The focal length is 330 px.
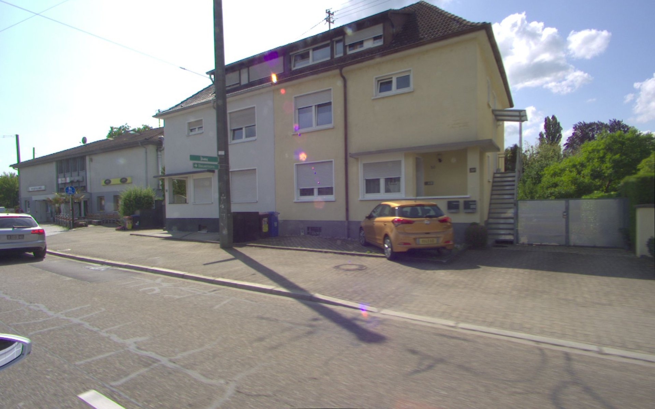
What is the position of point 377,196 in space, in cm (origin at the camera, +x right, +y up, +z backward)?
(192, 54, -1293)

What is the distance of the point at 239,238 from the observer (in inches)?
502

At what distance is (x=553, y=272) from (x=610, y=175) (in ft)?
73.4

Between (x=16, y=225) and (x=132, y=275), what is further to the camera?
(x=16, y=225)

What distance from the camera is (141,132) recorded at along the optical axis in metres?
35.4

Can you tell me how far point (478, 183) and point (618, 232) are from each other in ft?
14.1

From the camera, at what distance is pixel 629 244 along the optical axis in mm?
10037

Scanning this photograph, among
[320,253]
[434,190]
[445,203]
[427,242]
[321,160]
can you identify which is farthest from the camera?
[321,160]

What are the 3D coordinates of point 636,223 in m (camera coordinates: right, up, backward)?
(8.61, -0.35, -9.34)

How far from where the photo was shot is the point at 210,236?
15.0 meters

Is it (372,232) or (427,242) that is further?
(372,232)

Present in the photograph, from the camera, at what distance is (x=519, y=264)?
26.6 feet

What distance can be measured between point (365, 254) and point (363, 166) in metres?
4.76

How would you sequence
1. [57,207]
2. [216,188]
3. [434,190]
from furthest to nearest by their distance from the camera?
[57,207] → [216,188] → [434,190]

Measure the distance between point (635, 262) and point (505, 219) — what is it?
4.55 meters

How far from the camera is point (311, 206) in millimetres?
14514

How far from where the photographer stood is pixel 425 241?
8.30 m

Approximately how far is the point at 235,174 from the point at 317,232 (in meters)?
5.66

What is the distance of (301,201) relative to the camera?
14.7m

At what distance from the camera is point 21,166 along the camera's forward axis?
42576 millimetres

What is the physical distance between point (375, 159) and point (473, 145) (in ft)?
11.8

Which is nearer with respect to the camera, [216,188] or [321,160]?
[321,160]

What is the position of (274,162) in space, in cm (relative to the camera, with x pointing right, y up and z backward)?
(-247, 214, -1553)
